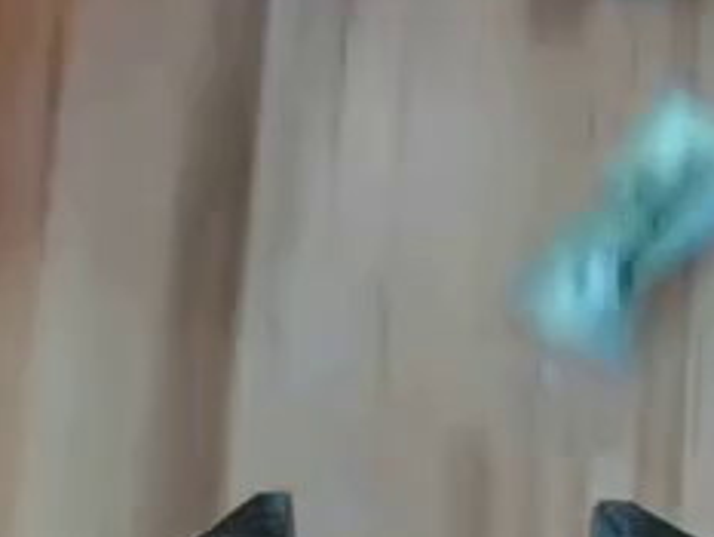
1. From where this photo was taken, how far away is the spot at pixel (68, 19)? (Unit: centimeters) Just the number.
23
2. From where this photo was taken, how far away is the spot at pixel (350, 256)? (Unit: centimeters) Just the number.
22
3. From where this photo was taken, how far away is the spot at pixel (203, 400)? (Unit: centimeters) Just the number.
22
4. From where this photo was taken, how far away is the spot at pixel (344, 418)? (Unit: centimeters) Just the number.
21
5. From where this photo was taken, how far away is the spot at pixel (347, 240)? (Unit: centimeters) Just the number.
22
